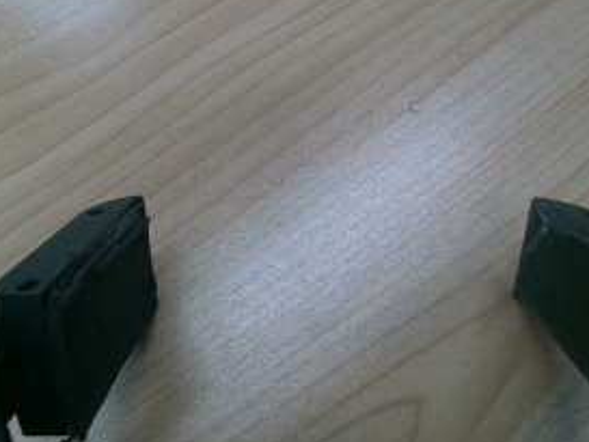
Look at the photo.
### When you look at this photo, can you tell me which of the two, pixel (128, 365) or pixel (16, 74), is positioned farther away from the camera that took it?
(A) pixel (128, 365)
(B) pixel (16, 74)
(B)

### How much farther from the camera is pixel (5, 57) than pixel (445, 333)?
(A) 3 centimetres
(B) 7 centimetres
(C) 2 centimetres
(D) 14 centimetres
(A)

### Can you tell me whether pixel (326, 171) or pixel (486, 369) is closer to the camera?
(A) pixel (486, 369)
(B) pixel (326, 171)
(A)

